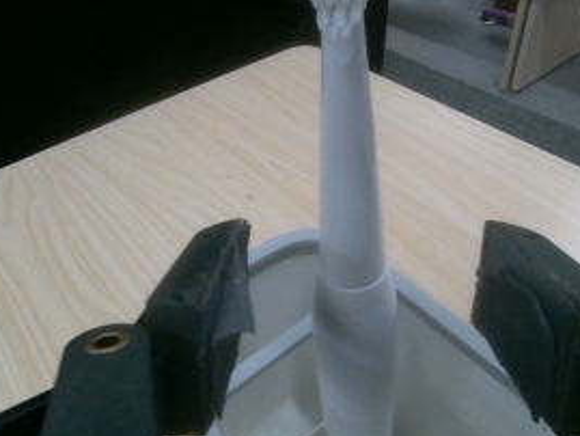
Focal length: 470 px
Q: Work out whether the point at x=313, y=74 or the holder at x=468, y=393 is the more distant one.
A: the point at x=313, y=74
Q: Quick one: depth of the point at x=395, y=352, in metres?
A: around 0.121 m
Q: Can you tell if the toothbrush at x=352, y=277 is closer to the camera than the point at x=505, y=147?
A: yes
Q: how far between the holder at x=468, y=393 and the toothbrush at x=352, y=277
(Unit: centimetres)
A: around 7.7 cm
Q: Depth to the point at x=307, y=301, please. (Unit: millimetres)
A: around 176 mm
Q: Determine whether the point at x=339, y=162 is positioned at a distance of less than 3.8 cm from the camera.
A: no
